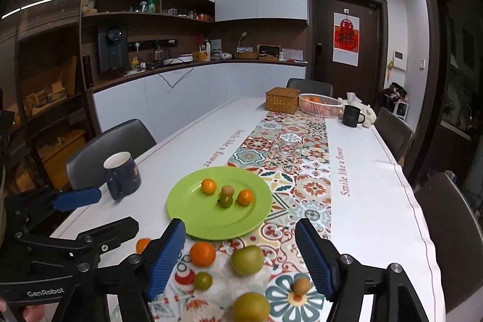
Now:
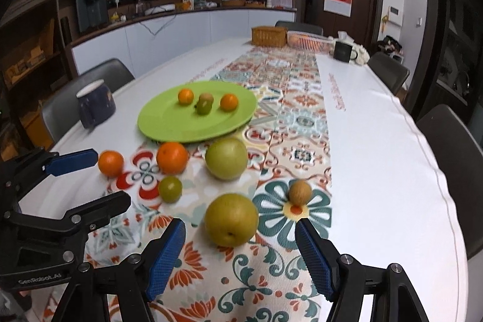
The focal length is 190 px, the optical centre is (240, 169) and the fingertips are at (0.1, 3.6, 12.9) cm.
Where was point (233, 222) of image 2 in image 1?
[253, 315]
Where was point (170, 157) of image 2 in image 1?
[202, 255]
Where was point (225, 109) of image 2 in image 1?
[244, 205]
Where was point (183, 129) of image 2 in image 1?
[209, 223]
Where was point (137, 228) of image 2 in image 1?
[176, 306]
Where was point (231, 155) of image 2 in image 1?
[252, 261]
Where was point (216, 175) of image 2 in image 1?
[238, 272]
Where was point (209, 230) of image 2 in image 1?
[236, 318]
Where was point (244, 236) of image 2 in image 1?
[260, 320]
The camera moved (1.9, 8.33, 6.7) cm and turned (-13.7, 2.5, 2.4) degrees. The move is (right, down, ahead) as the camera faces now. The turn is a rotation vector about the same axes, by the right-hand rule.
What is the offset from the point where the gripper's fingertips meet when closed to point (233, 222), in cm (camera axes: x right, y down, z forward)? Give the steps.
Match in image 1: (253, 315)
Lens distortion: too large to triangulate
Estimated depth ≈ 14.7 cm
Right of the camera = (x − centre x) × depth / focal length = (233 − 240) × 14.7 / 190 = -0.5 cm
Down from the camera = (y − centre y) × depth / focal length = (222 − 169) × 14.7 / 190 = 4.1 cm
From the fingertips = (right, down, depth) − fingertips = (-0.5, 4.1, 14.7) − (0.1, 3.6, 12.9) = (-0.6, 0.5, 1.8) cm
Between the fingers? no
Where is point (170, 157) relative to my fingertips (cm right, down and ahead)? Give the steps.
Match in image 1: (202, 255)
Lens distortion: too large to triangulate
Estimated depth ≈ 21.5 cm
Right of the camera ≈ -8.3 cm
Down from the camera ≈ -1.4 cm
From the fingertips = (right, down, depth) − fingertips = (-8.3, -1.4, 21.5) − (0.1, 3.6, 12.9) = (-8.4, -5.0, 8.6) cm
Between the fingers? no
